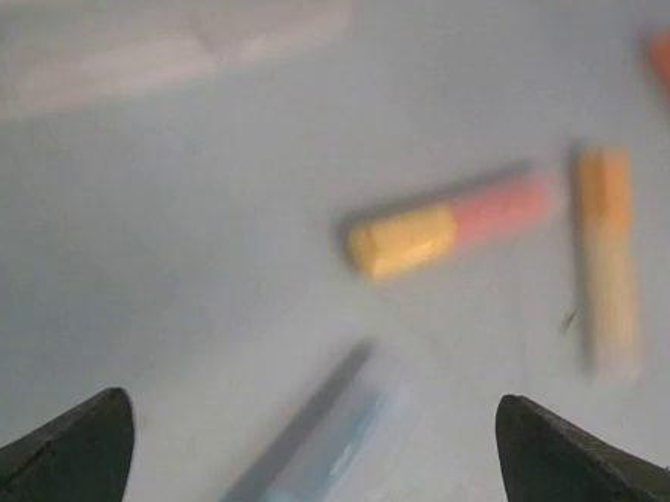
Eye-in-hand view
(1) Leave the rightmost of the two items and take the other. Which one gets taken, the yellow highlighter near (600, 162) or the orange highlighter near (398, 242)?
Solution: the orange highlighter
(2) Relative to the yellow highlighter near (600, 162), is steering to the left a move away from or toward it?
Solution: away from
